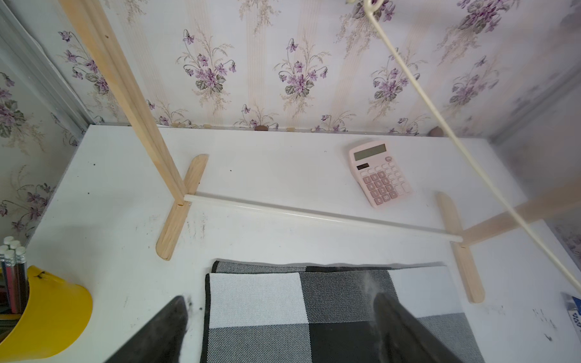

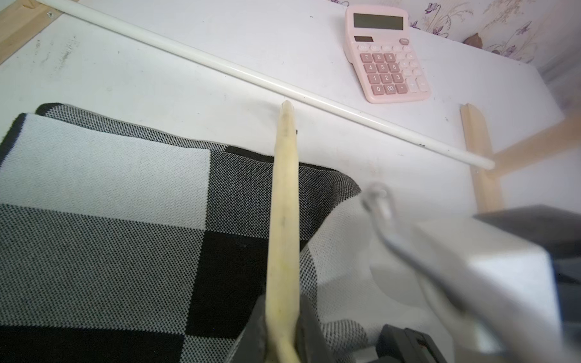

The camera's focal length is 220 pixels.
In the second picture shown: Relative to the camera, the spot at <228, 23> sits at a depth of 31 centimetres.
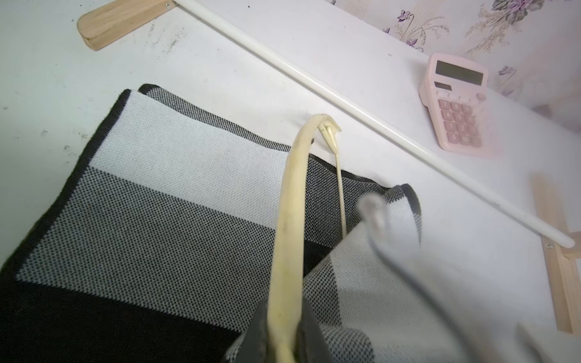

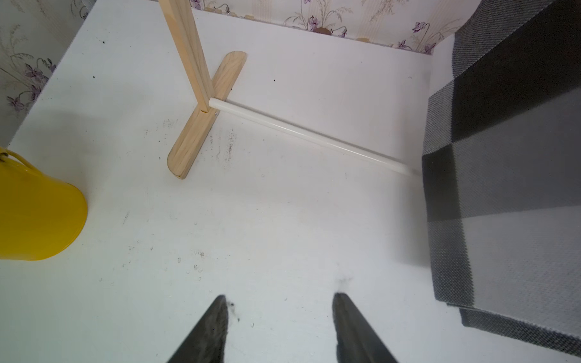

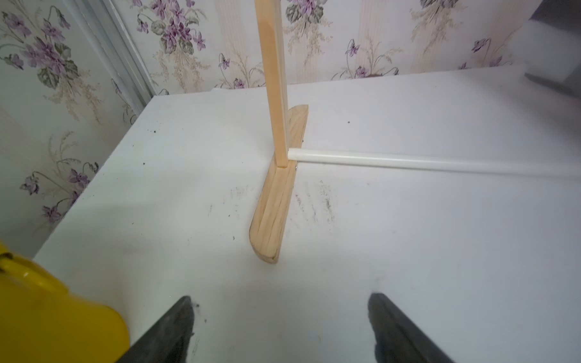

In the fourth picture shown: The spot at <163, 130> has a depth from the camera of 32 centimetres.
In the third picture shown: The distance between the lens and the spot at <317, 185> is 22 centimetres.
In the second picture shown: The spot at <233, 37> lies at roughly 31 centimetres from the camera.
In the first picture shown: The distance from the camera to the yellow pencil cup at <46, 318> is 26 centimetres.
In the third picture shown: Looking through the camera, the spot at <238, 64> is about 27 centimetres away.
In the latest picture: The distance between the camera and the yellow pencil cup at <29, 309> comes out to 10 centimetres.
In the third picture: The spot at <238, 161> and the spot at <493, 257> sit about 31 centimetres from each other.
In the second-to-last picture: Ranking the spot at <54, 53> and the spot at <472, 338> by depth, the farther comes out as the spot at <54, 53>.
